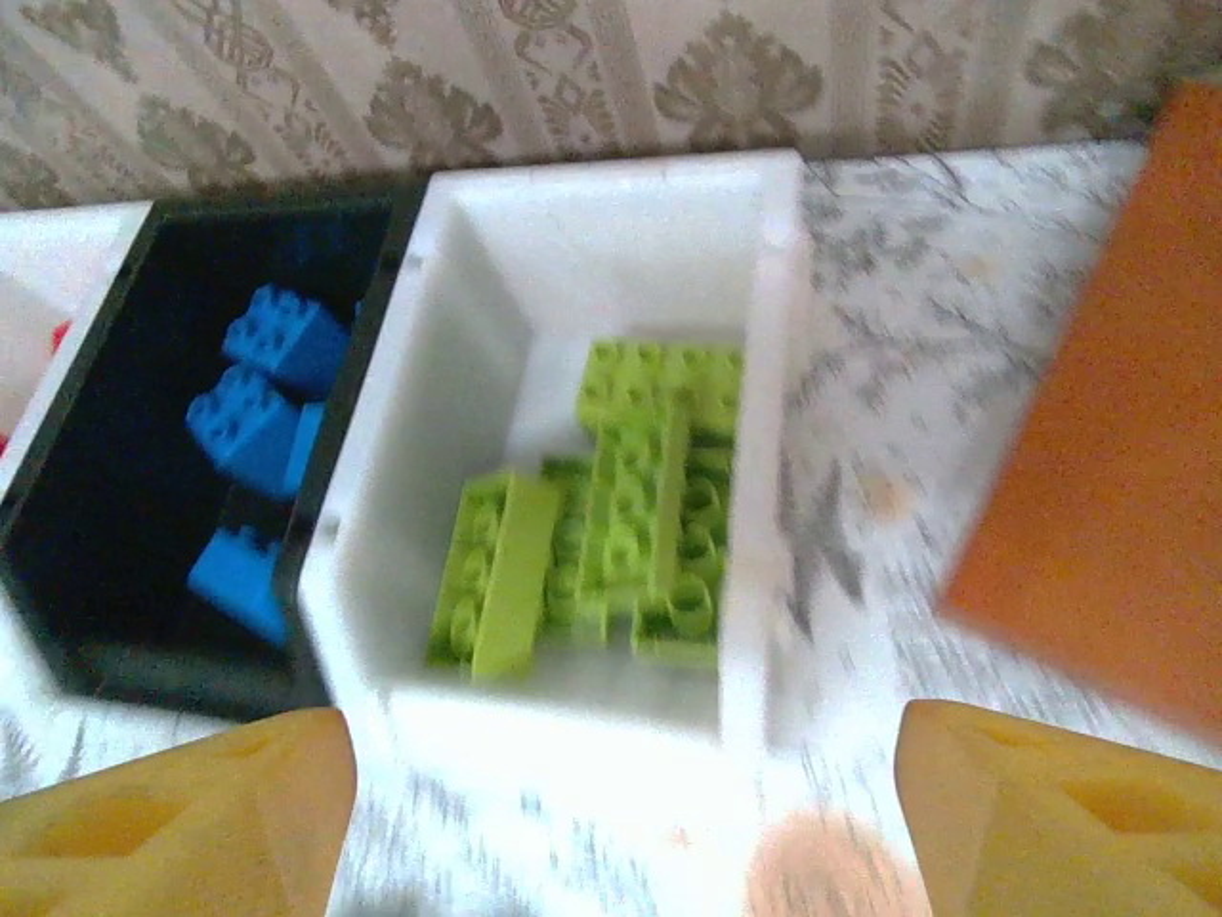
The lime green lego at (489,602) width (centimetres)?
3.2 cm

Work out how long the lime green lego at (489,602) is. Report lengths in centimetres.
6.2 cm

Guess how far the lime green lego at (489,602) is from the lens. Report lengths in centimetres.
21.9 cm

